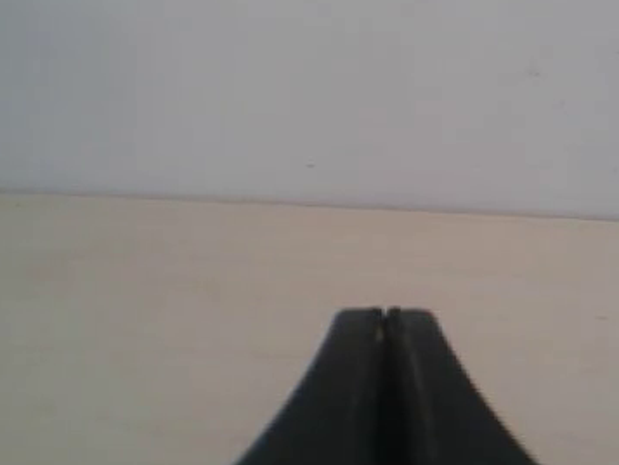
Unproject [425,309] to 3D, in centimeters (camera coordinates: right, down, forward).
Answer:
(7.8, 5.2, 57.7)

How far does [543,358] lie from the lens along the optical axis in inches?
20.89

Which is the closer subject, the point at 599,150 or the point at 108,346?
the point at 108,346

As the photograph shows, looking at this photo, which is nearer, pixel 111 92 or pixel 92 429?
pixel 92 429

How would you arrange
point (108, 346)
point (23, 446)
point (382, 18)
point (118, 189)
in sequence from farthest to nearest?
1. point (118, 189)
2. point (382, 18)
3. point (108, 346)
4. point (23, 446)

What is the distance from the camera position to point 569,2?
24.06 inches

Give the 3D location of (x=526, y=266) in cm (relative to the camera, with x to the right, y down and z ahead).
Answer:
(16.3, 2.6, 63.5)

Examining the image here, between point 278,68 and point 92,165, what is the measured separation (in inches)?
7.18

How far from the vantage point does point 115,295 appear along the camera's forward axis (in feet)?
1.924

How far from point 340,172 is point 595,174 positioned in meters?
0.211

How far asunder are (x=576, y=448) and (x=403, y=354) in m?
0.394

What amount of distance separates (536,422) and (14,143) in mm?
475

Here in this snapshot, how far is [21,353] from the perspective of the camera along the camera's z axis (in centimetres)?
52.7

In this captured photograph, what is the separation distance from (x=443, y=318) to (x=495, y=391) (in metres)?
0.080

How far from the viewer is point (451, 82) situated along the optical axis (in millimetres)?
654

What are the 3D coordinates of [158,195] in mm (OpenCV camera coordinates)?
(-127, -32, 736)

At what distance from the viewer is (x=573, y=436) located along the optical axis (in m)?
0.467

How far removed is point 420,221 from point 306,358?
213 millimetres

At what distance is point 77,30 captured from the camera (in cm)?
66.1

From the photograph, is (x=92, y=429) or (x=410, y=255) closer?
(x=92, y=429)

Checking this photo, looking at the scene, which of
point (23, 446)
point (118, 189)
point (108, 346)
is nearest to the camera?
point (23, 446)

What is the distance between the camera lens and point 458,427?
0.283 ft

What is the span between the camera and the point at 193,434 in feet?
1.528
